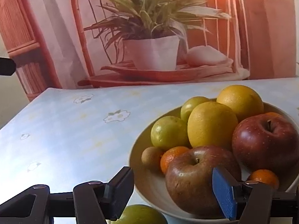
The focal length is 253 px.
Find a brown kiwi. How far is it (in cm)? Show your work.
Pixel: (152, 158)
Endpoints: (148, 169), (154, 147)
Size in the image = √((154 - 148)² + (169 - 147)²) = 23 px
Actual size ≈ 2.5 cm
Depth = focal length × actual size / size in the image = 253 × 2.5 / 23 = 27.5 cm
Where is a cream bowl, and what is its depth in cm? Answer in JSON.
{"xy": [147, 188], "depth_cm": 25.1}
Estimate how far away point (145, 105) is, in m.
0.426
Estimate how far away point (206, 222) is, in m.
0.188
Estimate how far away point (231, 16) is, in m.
0.477
